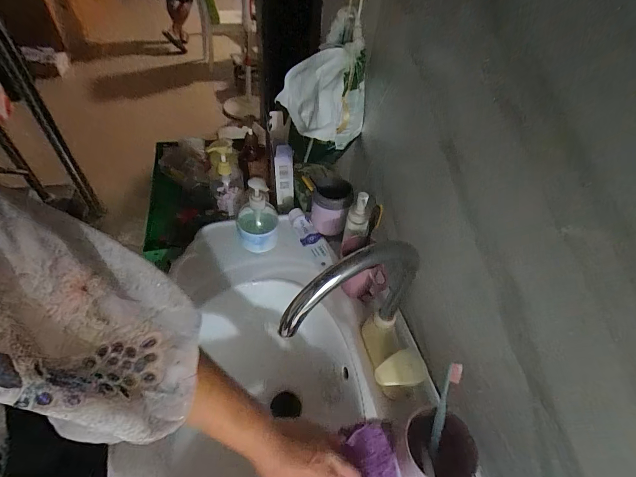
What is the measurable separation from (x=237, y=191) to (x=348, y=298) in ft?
1.14

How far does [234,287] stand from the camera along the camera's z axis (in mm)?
641

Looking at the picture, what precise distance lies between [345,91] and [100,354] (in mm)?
526

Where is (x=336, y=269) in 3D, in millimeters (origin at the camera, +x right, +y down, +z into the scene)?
(19, 31, 323)

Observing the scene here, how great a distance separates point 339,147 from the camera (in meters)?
0.63

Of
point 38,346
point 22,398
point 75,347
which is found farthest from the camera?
point 75,347

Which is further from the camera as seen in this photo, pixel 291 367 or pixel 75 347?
pixel 291 367

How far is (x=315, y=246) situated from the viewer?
70.7 cm

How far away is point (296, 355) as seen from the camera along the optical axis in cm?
65.6

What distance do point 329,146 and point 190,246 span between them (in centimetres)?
36.4

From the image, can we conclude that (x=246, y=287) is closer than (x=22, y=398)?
No

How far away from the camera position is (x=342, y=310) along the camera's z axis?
2.011 ft

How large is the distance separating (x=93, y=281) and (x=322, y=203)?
445mm

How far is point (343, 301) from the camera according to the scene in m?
0.62

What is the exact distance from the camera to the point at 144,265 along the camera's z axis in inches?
12.79

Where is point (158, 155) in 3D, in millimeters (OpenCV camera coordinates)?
(-492, -257, 984)

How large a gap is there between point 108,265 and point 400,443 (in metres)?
0.43

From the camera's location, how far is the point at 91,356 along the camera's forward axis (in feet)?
0.85

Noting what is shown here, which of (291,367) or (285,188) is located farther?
(285,188)

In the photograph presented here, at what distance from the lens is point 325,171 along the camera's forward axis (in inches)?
28.55

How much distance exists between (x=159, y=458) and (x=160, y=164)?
30.87 inches

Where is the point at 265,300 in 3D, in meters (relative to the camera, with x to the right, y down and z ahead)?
(-0.107, 0.126, 0.650)

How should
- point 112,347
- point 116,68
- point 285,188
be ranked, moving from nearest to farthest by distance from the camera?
point 112,347 < point 285,188 < point 116,68
